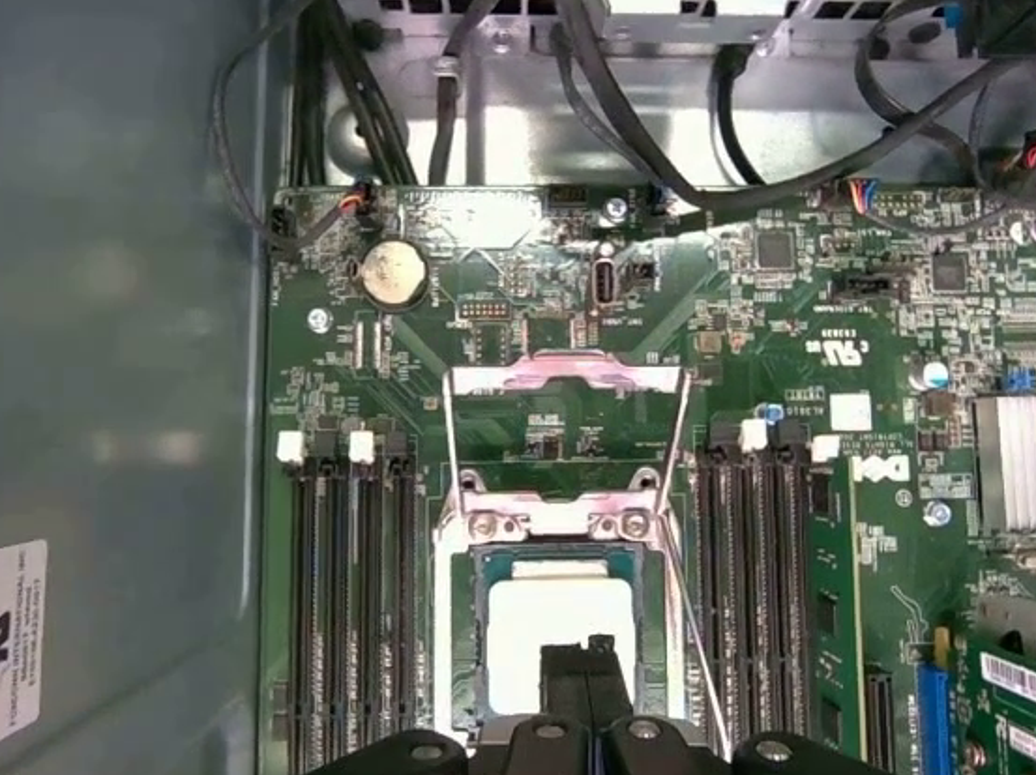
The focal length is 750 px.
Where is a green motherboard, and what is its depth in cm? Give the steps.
Position in the image: (832, 347)
Edges: (267, 481), (984, 505)
Size in pixels = √((984 - 267)² + (505 - 481)²) = 717 px
True size ≈ 22.6 cm
Distance from the camera = focal length × true size / size in pixels = 750 × 22.6 / 717 = 23.6 cm
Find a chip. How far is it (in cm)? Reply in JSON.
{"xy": [774, 246], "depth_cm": 24.2}
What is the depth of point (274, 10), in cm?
24.0
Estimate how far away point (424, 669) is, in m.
0.223
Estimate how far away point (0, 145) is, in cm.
11.6
